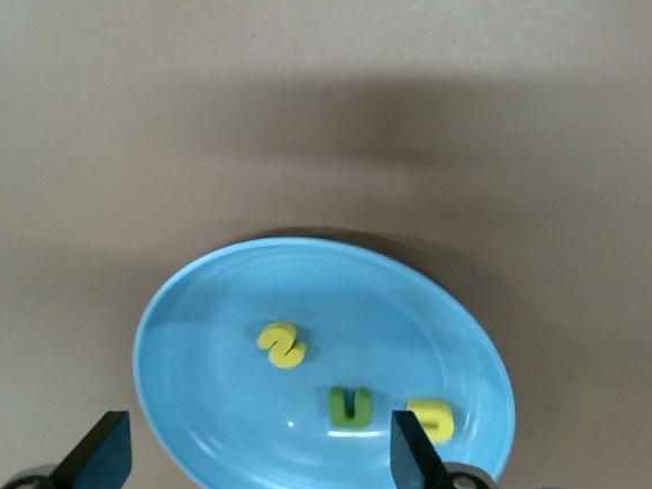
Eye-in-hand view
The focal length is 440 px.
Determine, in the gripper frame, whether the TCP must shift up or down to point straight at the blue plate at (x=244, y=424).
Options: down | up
down
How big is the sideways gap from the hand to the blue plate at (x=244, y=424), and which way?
18 mm left.
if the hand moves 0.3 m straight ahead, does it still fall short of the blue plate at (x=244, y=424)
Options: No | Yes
No
